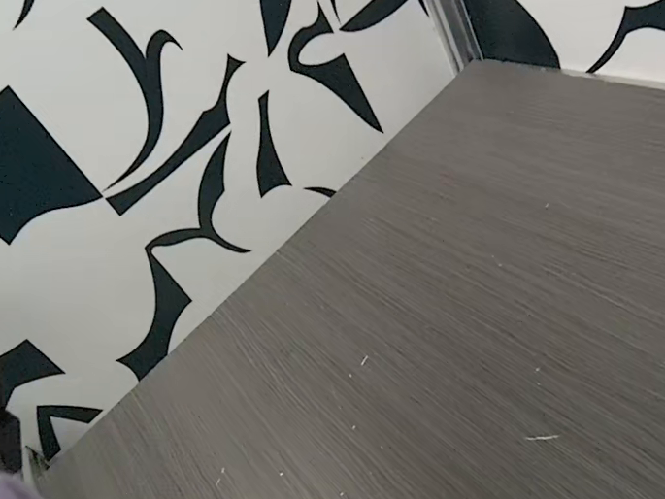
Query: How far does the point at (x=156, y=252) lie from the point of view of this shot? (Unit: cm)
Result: 79.3 cm
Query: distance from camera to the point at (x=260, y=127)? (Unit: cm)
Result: 81.3 cm
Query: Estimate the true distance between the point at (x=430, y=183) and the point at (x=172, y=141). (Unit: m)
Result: 0.296 m
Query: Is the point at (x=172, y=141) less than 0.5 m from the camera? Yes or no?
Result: No
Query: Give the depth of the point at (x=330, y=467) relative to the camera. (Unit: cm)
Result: 51.2 cm
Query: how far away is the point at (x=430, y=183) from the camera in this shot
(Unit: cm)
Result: 71.8 cm
